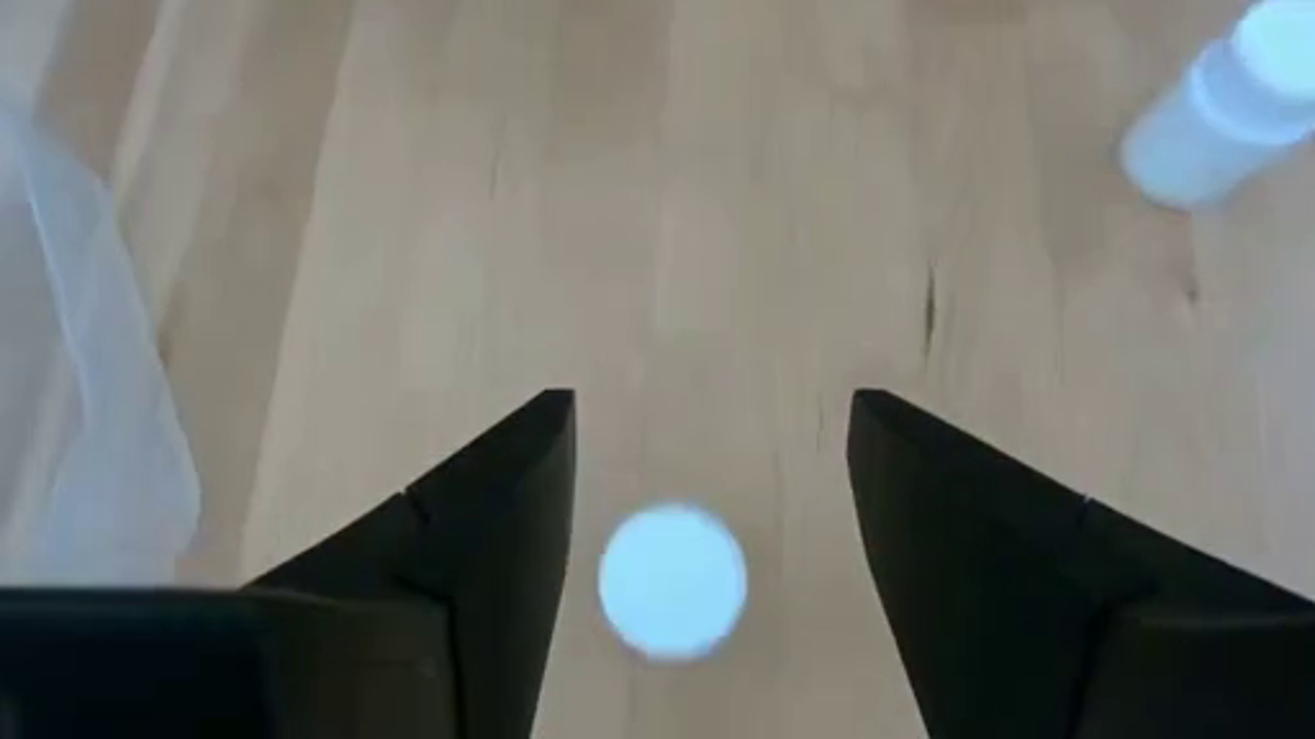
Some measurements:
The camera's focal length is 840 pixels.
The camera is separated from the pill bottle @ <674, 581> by 20.3 centimeters.
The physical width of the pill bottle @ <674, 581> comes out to 3.7 centimeters.
